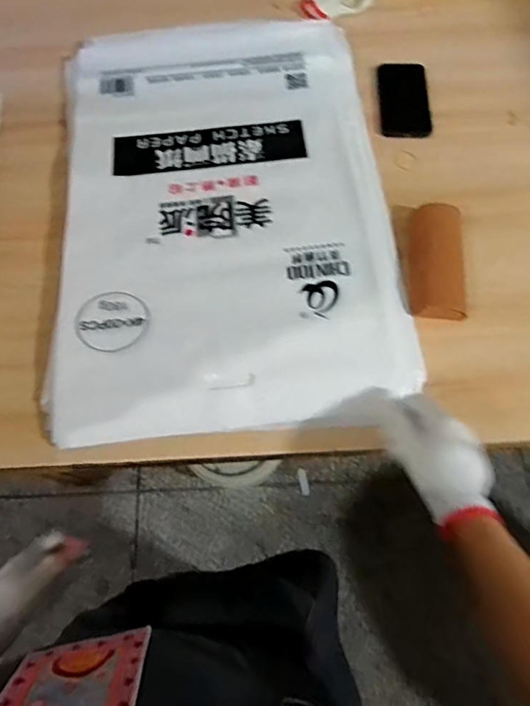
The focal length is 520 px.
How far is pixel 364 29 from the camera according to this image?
82.7 cm

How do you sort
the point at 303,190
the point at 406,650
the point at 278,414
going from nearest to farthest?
the point at 278,414, the point at 303,190, the point at 406,650

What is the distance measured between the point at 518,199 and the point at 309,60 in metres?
0.38

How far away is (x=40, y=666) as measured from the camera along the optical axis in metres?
0.35

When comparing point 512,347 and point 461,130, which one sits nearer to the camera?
point 512,347

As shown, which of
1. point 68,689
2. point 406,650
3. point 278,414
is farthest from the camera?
point 406,650

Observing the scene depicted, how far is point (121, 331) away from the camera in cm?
63.7

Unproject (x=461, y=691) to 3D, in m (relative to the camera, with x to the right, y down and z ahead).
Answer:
(0.410, 0.696, 1.246)

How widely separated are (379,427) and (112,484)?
973 millimetres

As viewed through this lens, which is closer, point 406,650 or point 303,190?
point 303,190

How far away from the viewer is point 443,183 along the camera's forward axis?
72.4 centimetres

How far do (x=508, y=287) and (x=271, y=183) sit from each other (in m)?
0.34

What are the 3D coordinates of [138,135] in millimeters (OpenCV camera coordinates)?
(-188, -323, 725)

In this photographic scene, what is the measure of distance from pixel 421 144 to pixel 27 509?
1.24 metres

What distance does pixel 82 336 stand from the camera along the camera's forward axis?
62.7 centimetres

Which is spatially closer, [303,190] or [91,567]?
[303,190]

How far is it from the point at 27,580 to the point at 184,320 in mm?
315

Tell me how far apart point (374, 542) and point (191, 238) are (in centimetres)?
96.5

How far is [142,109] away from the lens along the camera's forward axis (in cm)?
73.7

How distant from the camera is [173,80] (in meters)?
0.75

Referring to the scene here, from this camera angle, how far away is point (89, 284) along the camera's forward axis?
0.65 metres

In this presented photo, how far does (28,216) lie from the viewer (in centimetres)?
69.3

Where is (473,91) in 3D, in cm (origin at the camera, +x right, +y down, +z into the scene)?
(32.9, -41.2, 77.7)
